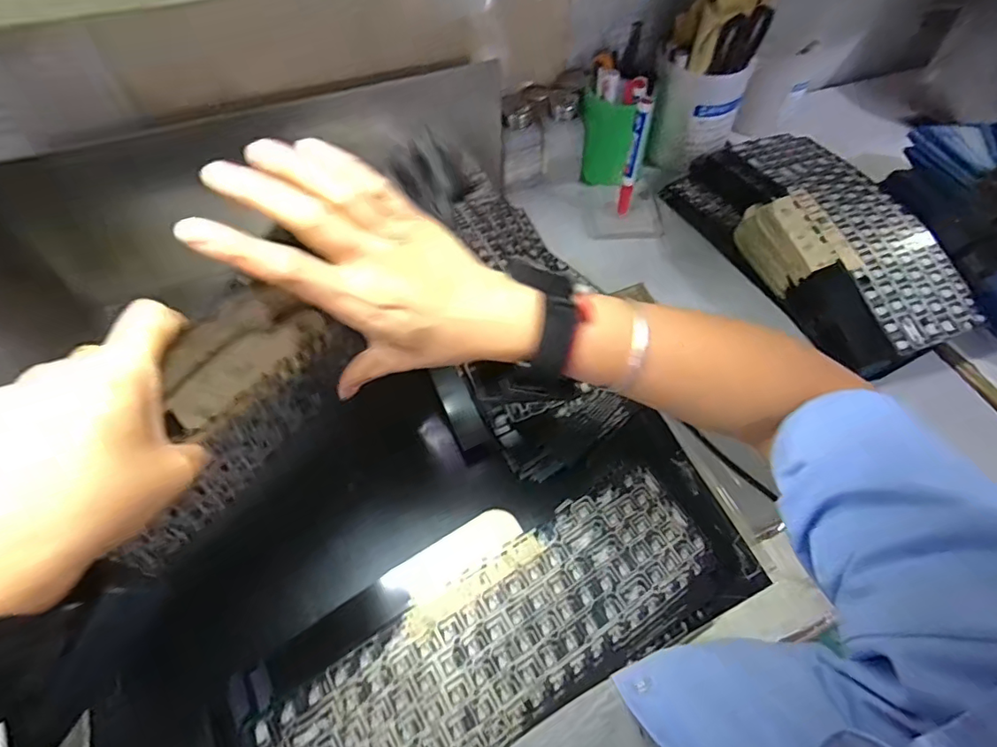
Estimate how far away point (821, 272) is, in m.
0.55
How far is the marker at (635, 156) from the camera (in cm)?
61.6
